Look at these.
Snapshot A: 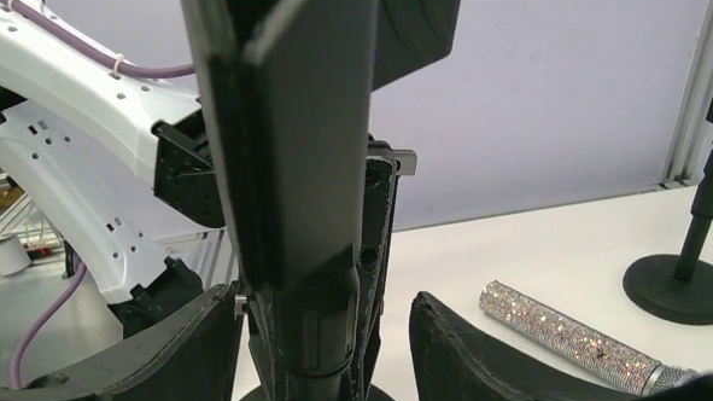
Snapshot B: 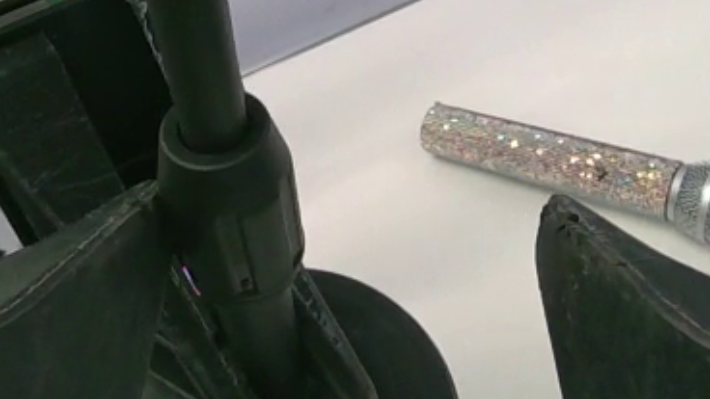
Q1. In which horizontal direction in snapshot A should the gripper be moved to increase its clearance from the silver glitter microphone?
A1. left

